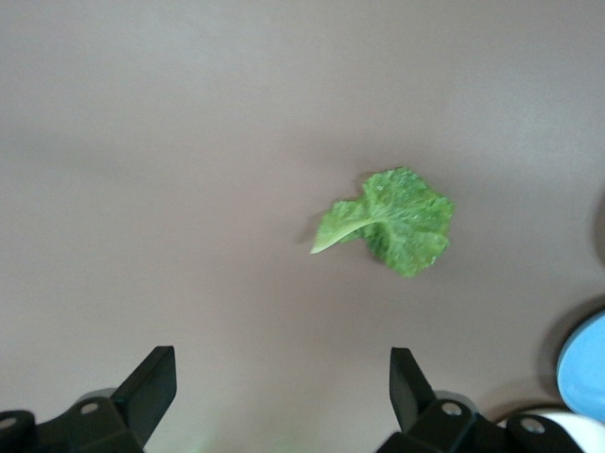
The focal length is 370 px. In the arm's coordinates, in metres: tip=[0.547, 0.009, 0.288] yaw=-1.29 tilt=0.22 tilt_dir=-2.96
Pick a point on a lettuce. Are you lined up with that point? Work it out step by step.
Lettuce: at (402, 217)
Where the gripper would land: (301, 207)
Gap right in the picture ≈ 0.121 m
Gap up in the picture ≈ -0.011 m
Picture right, in the arm's axes = (cos(yaw), sin(yaw)) = (cos(-1.29), sin(-1.29)) = (0.277, -0.961)
Picture up, in the arm's axes = (-sin(yaw), cos(yaw)) = (0.961, 0.277)
Move = gap right × picture right + gap up × picture up = 0.121 × (0.277, -0.961) + (-0.011) × (0.961, 0.277) = (0.023, -0.119) m
Goal = tip + move = (0.547, 0.009) + (0.023, -0.119) = (0.570, -0.110) m
Distance to move = √(0.023² + (-0.119)²) = 0.121 m
Lined up (within 0.02 m)? 0.121 ≥ 0.02, so no
